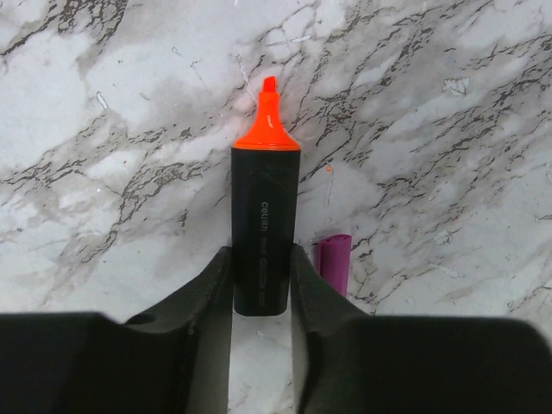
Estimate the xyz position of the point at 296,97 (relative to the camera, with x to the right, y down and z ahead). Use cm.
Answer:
(0.7, -4.7, 14.0)

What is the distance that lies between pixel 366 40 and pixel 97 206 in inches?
5.18

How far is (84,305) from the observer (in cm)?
15.3

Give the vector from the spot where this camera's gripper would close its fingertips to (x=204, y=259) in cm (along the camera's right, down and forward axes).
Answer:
(-2.7, 0.3, 0.4)

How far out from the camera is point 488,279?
0.171 meters

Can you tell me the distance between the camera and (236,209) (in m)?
0.135

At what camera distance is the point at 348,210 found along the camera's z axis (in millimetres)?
154

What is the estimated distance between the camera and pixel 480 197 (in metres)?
0.159

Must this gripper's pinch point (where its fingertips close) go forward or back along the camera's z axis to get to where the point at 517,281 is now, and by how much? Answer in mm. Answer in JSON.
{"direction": "forward", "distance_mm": 24}

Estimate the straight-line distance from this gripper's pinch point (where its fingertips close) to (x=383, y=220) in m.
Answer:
0.058

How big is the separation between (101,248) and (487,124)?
7.12 inches

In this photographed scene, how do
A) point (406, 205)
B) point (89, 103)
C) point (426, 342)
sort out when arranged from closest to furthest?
point (426, 342)
point (89, 103)
point (406, 205)

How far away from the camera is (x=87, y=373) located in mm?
38

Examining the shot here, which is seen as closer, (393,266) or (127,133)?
(127,133)

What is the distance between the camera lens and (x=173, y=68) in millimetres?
133

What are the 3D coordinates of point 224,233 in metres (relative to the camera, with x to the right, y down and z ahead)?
(-0.024, 0.010, 0.151)

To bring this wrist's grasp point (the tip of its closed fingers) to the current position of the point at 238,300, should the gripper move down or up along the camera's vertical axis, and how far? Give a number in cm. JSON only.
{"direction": "down", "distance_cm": 2.0}

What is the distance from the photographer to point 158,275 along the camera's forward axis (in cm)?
15.3

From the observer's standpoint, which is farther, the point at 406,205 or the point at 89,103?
the point at 406,205

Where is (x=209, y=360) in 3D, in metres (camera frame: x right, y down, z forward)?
(-0.018, 0.038, 0.085)

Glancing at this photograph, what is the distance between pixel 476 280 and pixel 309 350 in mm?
154

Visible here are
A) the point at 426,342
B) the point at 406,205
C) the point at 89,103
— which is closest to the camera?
the point at 426,342

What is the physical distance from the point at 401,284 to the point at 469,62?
10.5 centimetres

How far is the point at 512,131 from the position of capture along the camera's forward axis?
15.3 cm

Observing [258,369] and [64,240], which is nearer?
[64,240]

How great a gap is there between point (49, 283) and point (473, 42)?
0.695 ft

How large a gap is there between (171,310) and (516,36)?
0.566 ft
